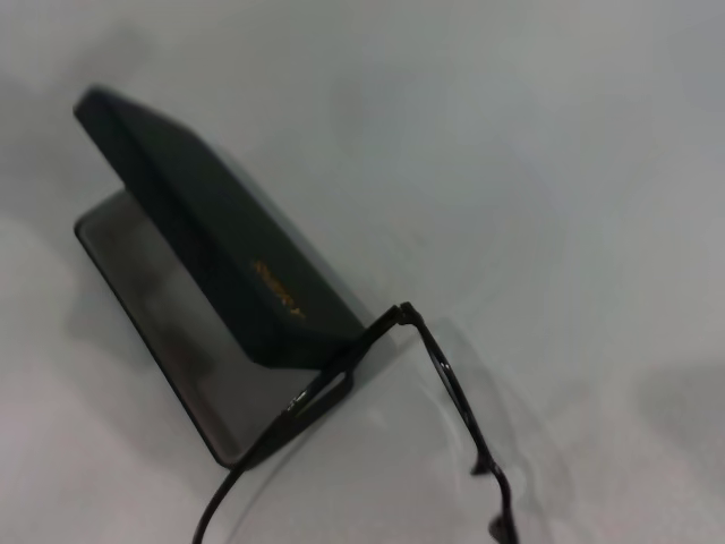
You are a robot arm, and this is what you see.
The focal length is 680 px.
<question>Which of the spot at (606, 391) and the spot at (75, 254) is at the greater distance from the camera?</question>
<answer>spot at (75, 254)</answer>
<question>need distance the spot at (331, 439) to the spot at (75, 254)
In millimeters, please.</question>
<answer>179</answer>
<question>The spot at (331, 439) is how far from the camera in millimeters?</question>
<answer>301</answer>
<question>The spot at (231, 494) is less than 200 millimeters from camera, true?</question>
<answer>no</answer>
